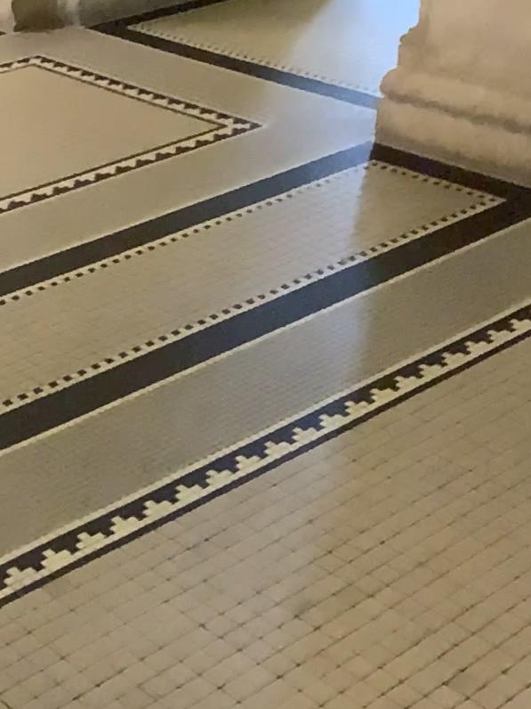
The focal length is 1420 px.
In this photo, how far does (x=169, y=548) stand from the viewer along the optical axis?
98.2 inches

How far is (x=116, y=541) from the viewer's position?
2.51 m

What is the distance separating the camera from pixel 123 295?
3457 millimetres

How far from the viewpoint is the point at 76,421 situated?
2890 mm

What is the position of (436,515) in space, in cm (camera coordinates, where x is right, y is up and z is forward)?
(31, -29, 260)

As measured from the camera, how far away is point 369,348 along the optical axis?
321 centimetres

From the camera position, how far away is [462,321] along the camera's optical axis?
10.9 ft

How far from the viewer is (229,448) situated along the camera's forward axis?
2.80 metres

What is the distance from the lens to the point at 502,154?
4141 millimetres

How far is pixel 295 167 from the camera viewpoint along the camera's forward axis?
426 centimetres
